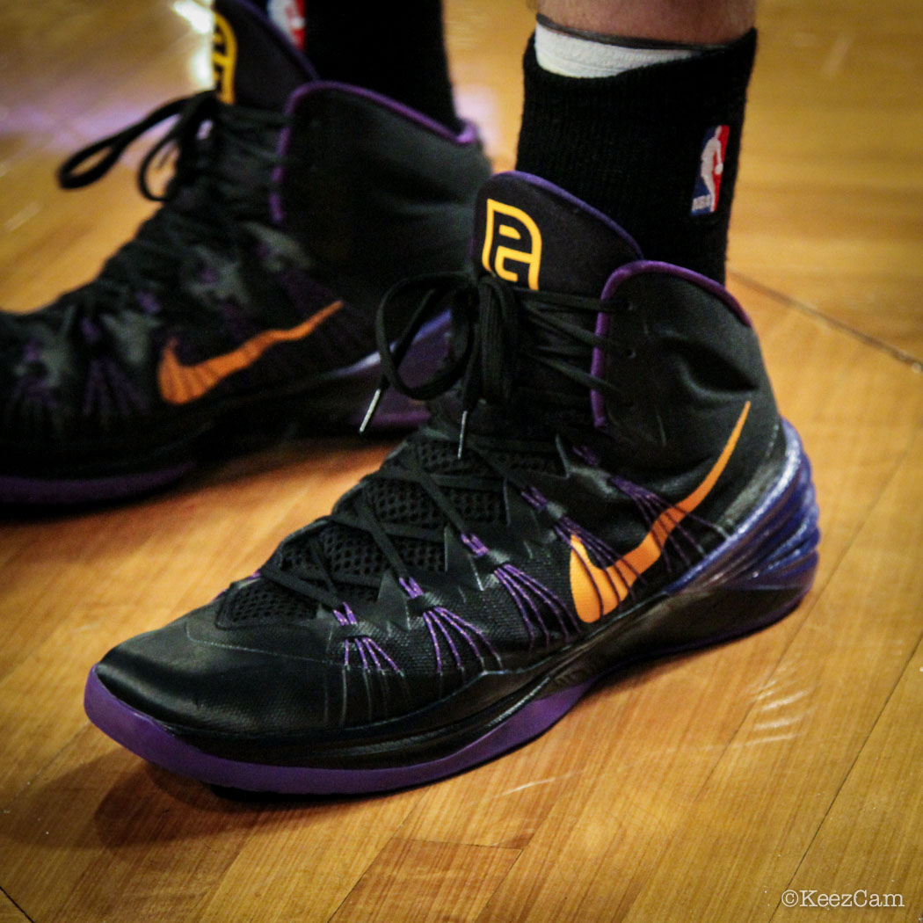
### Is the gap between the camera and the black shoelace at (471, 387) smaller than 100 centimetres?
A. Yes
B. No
A.

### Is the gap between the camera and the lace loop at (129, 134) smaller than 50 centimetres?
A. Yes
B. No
B.

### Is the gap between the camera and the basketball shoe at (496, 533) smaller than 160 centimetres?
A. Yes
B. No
A.

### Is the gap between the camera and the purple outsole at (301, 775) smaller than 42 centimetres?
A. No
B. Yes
A.

